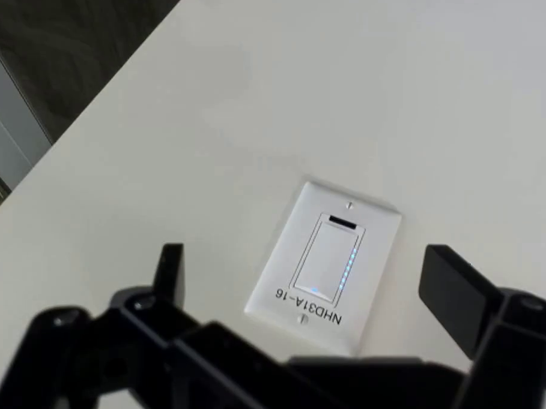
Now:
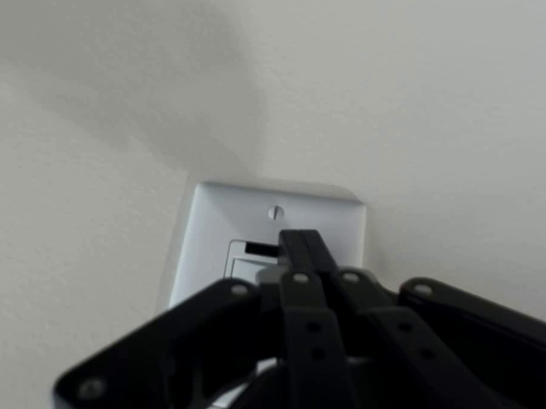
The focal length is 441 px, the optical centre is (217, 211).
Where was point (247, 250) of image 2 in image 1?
[330, 219]
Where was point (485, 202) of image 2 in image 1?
[471, 230]
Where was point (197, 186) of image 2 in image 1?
[307, 182]
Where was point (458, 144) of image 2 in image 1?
[463, 196]
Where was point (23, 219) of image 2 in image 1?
[203, 175]
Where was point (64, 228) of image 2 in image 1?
[226, 185]
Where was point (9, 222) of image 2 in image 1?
[195, 175]
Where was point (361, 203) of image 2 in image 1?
[398, 213]
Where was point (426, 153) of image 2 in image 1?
[443, 197]
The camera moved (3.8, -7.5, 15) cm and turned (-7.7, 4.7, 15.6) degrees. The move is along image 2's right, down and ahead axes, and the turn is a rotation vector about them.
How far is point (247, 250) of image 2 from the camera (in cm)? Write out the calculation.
In image 1: (330, 219)
Lens distortion: small
Without the rotation = (330, 219) rotated by (7.7, -4.7, -15.6) degrees = (284, 135)
Shift in y = 135 - 250 = -115 px
Pixels from centre = 135 - 211 = -76 px
Depth = (focal length * move down - pixels from centre * move ahead) / shift = (441 * (-7.5) - (-76) * 15) / (-115) = (-3307.5 - (-1140)) / (-115) = -2167.5 / (-115) = 18.8 cm
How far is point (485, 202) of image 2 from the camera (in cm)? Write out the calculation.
In image 1: (471, 230)
Lens distortion: small
Without the rotation = (471, 230) rotated by (7.7, -4.7, -15.6) degrees = (416, 109)
Shift in y = 109 - 202 = -93 px
Pixels from centre = 109 - 211 = -102 px
Depth = (focal length * move down - pixels from centre * move ahead) / shift = (441 * (-7.5) - (-102) * 15) / (-93) = (-3307.5 - (-1530)) / (-93) = -1777.5 / (-93) = 19.1 cm
